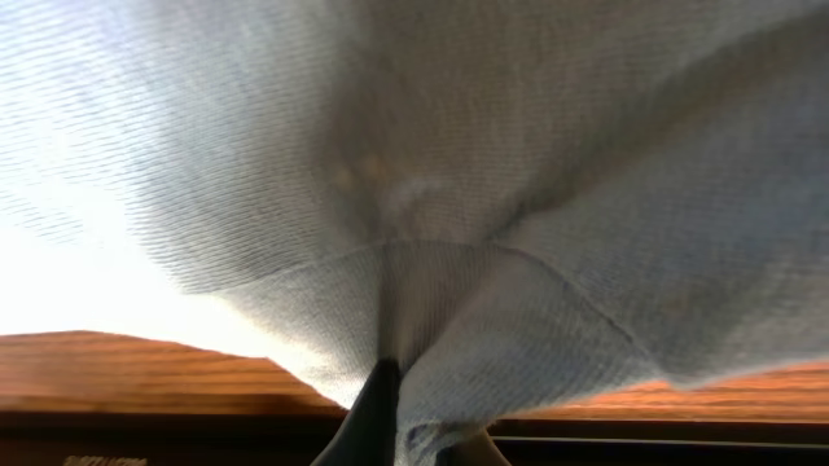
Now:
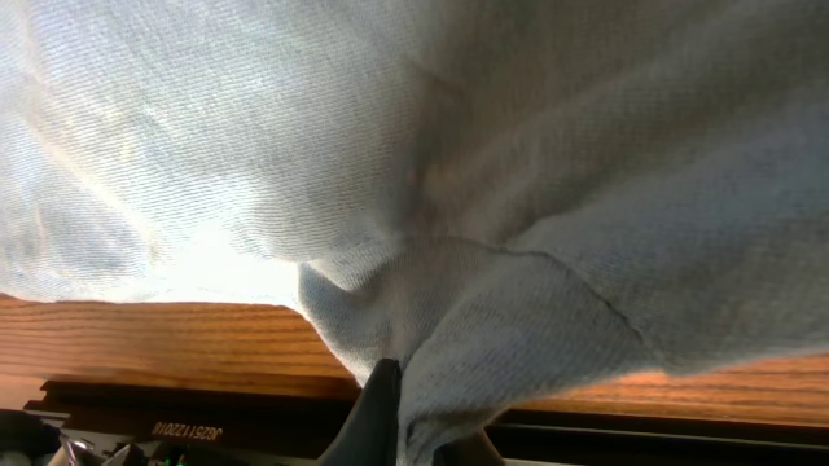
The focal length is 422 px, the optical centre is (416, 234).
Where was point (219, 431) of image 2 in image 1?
[143, 461]
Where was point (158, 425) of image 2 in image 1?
[70, 458]
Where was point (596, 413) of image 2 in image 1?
[563, 419]
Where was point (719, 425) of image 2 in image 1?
[693, 425]
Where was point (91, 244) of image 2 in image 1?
out of view
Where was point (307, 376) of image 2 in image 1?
[240, 394]
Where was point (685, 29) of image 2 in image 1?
out of view
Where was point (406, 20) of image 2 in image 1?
out of view
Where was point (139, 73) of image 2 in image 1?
out of view
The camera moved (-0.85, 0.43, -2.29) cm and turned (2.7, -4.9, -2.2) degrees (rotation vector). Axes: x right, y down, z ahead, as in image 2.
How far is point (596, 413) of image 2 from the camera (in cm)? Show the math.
Same point in image 1: (563, 419)
Lens distortion: small
Without the rotation = (563, 419) rotated by (-2.7, 4.9, 2.2) degrees = (601, 457)
Disparity in y = 457 - 413 = 44 px
Pixels from centre = 457 - 234 = 223 px
Depth = (focal length * move down - pixels from centre * move ahead) / disparity = (422 * 0.43 - 223 * (-2.29)) / 44 = (181.46 - (-510.67)) / 44 = 692.13 / 44 = 15.7 cm
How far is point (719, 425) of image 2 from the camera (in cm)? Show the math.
Same point in image 1: (693, 425)
Lens distortion: small
Without the rotation = (693, 425) rotated by (-2.7, 4.9, 2.2) degrees = (747, 475)
Disparity in y = 475 - 425 = 50 px
Pixels from centre = 475 - 234 = 241 px
Depth = (focal length * move down - pixels from centre * move ahead) / disparity = (422 * 0.43 - 241 * (-2.29)) / 50 = (181.46 - (-551.89)) / 50 = 733.35 / 50 = 14.7 cm
